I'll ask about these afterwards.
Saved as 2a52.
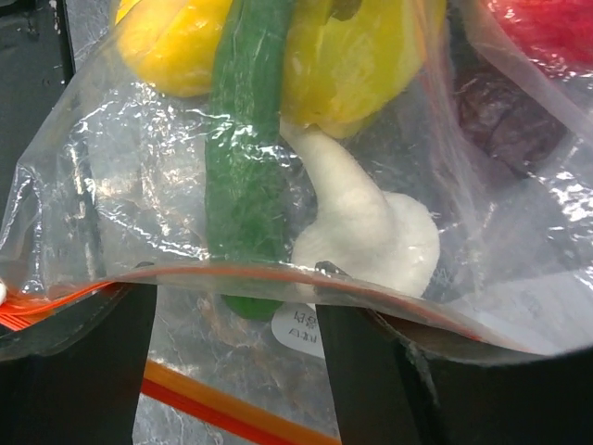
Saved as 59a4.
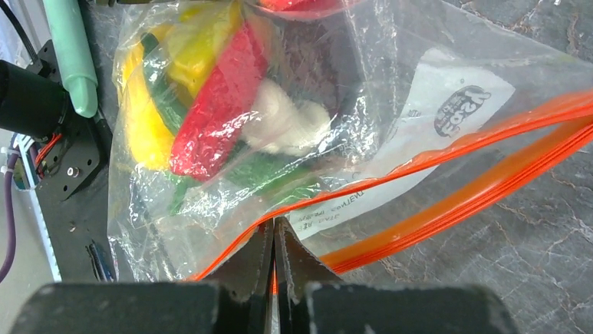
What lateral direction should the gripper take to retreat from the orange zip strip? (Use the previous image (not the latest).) right
